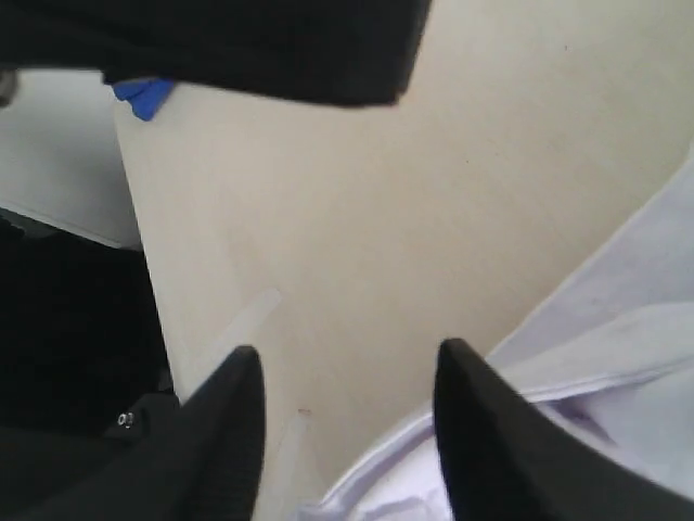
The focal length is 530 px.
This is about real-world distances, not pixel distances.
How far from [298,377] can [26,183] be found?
20.17 inches

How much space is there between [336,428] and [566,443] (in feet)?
0.692

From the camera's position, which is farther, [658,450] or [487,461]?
[658,450]

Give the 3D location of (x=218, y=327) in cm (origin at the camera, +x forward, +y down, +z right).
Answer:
(36.1, 6.0, -8.5)

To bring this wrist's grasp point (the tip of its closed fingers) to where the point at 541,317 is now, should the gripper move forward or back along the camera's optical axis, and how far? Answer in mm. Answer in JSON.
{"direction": "forward", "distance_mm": 111}

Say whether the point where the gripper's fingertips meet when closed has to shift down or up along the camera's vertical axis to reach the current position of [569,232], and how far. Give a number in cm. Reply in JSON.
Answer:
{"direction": "up", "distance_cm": 3.6}

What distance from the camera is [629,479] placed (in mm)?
67

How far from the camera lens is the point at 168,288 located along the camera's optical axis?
415 millimetres

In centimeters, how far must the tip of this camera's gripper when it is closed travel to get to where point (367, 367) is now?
15.9

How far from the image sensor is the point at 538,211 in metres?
0.250

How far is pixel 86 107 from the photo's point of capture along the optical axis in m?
0.621

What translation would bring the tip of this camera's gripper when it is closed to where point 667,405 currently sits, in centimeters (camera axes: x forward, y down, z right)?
(7.2, 2.6, 11.3)

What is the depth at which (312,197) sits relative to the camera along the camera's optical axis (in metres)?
0.349

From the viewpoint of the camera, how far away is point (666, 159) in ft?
0.729

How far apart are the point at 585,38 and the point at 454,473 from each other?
25.2 cm

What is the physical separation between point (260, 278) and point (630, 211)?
0.219 meters

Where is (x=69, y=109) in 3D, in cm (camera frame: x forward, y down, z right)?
(61.4, -14.6, -31.3)

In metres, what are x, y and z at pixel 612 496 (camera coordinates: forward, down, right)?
(0.062, 0.030, 0.031)

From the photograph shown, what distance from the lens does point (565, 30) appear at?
0.276 meters

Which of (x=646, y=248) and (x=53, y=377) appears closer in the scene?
(x=646, y=248)

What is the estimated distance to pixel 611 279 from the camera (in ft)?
0.722

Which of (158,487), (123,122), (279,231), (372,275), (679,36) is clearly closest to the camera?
(158,487)

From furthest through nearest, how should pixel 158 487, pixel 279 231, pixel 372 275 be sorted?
pixel 279 231
pixel 372 275
pixel 158 487

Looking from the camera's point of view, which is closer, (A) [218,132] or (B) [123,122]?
(A) [218,132]

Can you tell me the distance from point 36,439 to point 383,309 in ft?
0.615

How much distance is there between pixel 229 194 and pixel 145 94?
7.39 inches

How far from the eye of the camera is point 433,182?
11.52 inches
